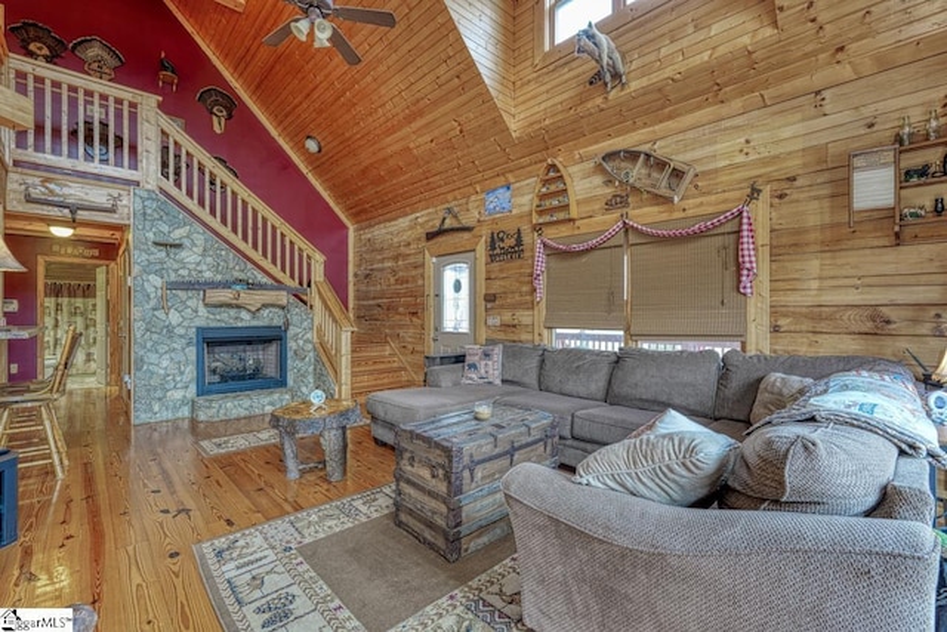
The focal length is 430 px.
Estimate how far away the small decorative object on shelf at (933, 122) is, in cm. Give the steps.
Opposite edges: (933, 109), (933, 140)
True span ~ 18.7 cm
Apparent span = 140 - 109 = 31 px
Distance = focal length * true span / apparent span = 430 * 18.7 / 31 = 259.4 cm
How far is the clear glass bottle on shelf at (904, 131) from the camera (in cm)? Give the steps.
Opposite edges: (907, 116), (903, 146)
True span ~ 19.2 cm
Apparent span = sqrt((907 - 903)**2 + (146 - 116)**2) = 30 px
Distance = focal length * true span / apparent span = 430 * 19.2 / 30 = 275.2 cm
